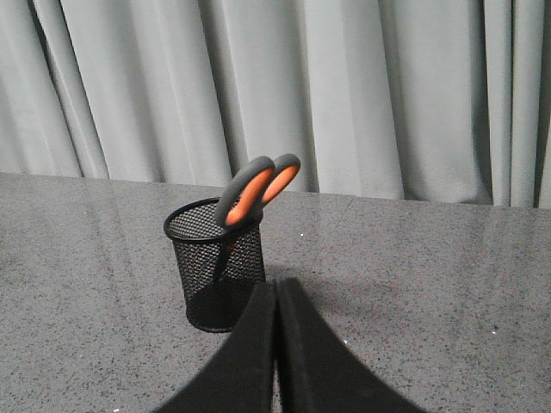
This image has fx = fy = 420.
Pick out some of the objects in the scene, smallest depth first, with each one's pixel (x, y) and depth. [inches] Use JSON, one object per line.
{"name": "scissors with orange-gray handles", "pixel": [243, 202], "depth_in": 12.9}
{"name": "black mesh pen holder", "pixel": [219, 269], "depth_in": 13.7}
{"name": "white curtain", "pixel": [445, 101], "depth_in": 23.0}

